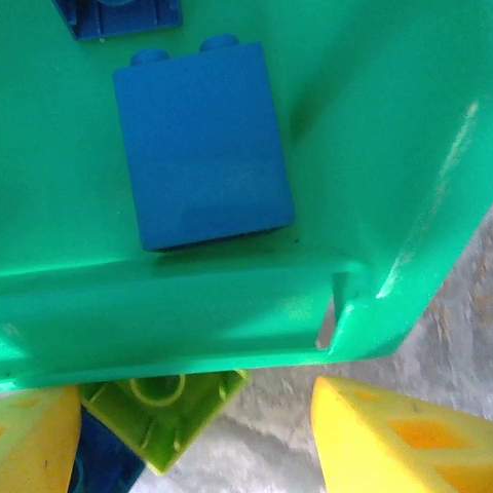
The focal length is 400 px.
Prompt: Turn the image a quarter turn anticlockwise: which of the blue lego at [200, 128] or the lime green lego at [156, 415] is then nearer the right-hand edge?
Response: the lime green lego

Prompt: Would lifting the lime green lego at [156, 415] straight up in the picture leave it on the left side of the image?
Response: yes

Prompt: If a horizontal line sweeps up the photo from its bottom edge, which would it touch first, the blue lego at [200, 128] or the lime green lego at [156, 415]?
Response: the lime green lego

